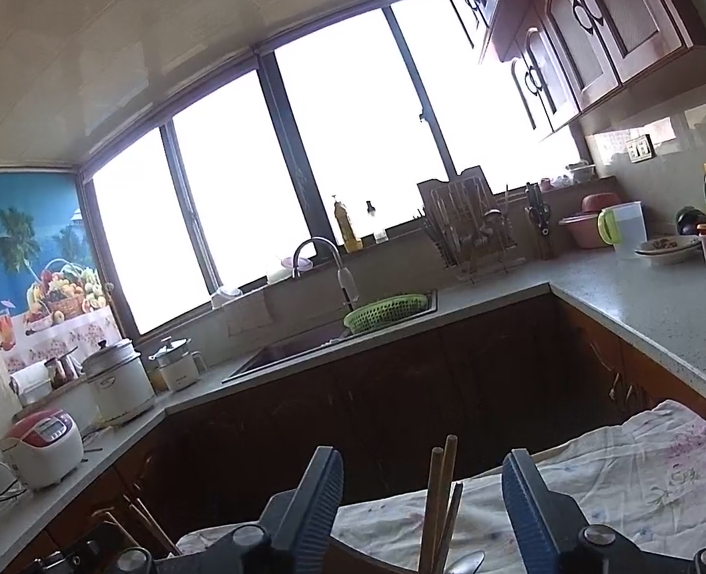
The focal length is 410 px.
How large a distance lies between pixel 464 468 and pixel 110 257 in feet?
6.940

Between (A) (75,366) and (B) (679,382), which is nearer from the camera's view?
(B) (679,382)

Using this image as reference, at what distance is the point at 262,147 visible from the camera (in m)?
1.843

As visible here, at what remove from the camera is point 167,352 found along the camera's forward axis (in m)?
1.550

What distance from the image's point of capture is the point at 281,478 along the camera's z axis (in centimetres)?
129.9

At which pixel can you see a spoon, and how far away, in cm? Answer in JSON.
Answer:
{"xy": [463, 567], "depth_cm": 14.3}

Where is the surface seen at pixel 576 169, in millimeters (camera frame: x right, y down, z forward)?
(886, -518, 1463)

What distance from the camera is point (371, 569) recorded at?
171 millimetres

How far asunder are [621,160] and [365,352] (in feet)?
3.948

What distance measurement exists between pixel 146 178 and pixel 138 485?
156.6cm

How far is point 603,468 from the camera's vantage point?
33.3cm

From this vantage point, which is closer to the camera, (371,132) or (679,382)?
(679,382)

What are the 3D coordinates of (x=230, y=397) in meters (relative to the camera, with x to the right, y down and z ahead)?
(-0.415, 0.351, 1.292)

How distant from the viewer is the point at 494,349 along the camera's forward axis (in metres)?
1.083

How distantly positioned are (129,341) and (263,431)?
0.668 metres

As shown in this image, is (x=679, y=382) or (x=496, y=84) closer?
(x=679, y=382)

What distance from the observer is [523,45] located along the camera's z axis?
1190 mm

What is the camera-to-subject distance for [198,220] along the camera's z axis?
76.92 inches
